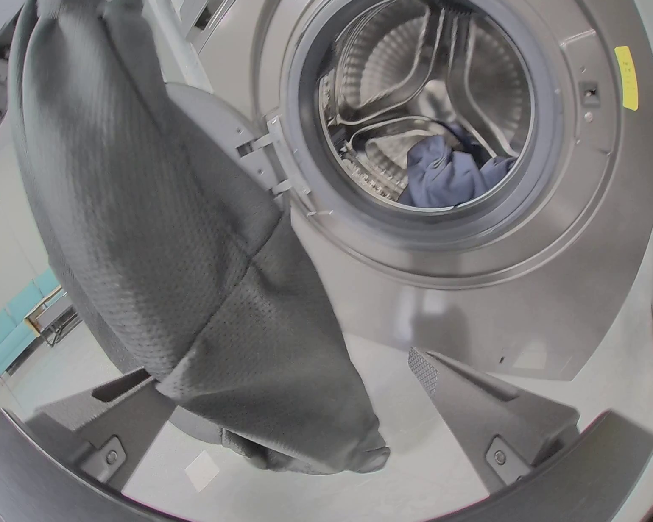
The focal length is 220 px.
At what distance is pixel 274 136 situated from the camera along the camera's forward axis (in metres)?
0.301

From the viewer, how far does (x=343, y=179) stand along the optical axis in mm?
352

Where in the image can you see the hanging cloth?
(173, 251)

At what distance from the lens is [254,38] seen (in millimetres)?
200

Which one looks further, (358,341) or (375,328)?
(358,341)

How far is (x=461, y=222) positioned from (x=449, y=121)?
0.277 meters

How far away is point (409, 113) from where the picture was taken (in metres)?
0.414

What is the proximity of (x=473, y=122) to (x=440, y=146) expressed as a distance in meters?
0.110

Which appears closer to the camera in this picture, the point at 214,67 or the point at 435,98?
the point at 214,67

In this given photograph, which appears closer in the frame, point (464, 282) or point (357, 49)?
point (464, 282)

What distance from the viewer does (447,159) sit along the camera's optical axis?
1.130ft

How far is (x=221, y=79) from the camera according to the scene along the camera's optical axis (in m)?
0.271

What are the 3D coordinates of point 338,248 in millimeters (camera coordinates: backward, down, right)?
(-383, -21, 21)

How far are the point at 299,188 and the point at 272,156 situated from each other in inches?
2.74

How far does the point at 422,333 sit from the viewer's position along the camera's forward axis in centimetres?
39.8

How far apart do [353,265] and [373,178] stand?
285 millimetres

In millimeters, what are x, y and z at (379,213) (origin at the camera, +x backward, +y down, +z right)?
(-340, -73, 84)

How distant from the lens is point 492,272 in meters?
0.251
